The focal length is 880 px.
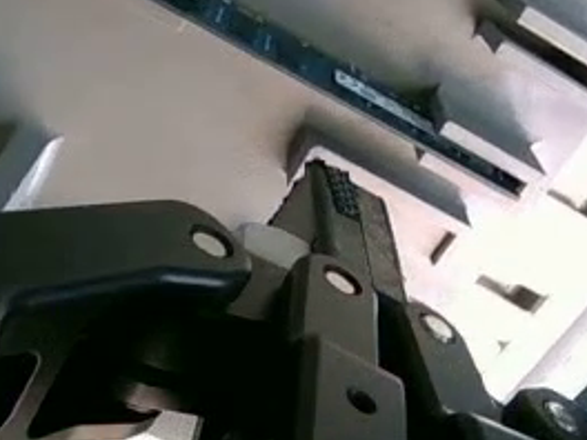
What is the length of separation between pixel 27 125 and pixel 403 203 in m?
0.119

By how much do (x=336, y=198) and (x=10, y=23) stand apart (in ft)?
0.475

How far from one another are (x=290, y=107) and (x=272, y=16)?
2.8 cm

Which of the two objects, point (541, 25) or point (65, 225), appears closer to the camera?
point (65, 225)

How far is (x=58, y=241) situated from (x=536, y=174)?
181 mm

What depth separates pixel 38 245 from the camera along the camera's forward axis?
100 mm

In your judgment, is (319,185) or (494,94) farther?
(494,94)

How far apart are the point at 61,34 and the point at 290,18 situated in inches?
2.65

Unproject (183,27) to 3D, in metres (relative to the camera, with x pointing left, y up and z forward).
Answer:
(0.032, 0.056, 0.259)

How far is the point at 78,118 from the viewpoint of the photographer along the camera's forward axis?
272mm

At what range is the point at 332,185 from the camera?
165 millimetres

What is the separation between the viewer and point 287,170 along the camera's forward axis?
0.277 m

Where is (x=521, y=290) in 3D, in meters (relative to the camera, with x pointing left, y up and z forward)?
(-0.080, -0.025, 0.311)

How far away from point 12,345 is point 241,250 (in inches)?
1.58

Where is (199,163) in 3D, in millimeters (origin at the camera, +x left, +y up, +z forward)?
(30, 18, 278)

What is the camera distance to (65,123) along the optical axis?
0.273 m

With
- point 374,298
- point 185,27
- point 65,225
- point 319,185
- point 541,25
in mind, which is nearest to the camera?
point 65,225

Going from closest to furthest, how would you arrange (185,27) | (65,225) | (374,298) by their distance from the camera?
(65,225), (374,298), (185,27)

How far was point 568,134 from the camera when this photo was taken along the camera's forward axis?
10.77 inches

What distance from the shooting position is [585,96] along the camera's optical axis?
0.242m

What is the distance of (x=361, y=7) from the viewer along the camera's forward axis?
0.842 feet

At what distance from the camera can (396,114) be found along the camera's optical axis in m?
0.252
